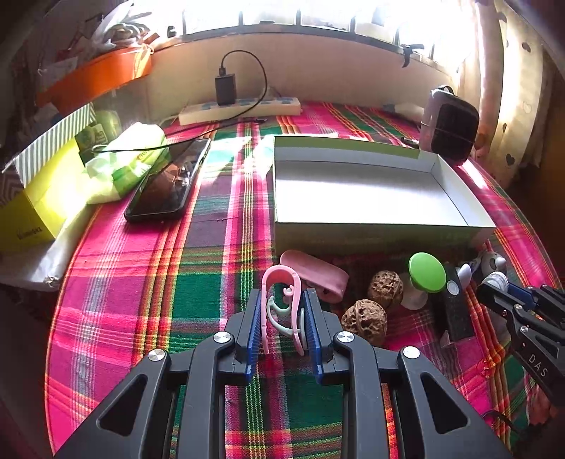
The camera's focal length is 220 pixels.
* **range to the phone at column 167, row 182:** 8.7in.
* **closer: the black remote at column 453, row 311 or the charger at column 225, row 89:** The black remote.
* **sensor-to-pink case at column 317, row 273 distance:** 5.3in.
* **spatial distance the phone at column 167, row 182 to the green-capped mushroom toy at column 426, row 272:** 10.5in.
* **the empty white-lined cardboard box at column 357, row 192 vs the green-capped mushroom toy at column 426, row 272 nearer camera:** The green-capped mushroom toy.
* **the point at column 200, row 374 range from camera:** 2.2in.
